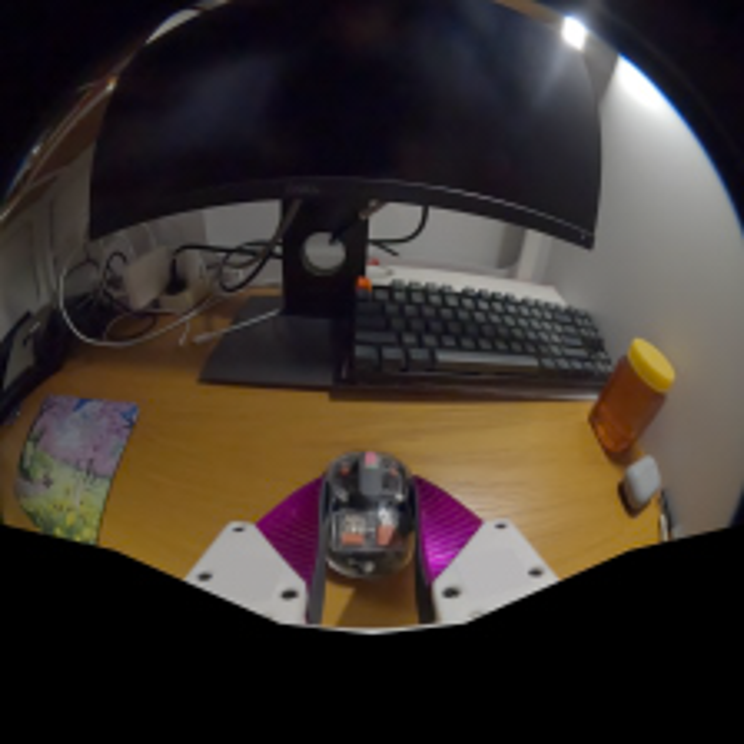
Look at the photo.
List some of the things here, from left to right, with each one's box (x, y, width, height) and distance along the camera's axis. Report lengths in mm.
- white power adapter: [123, 246, 50, 63]; 338 mm
- black cable: [166, 239, 116, 57]; 383 mm
- black keyboard: [345, 282, 269, 110]; 276 mm

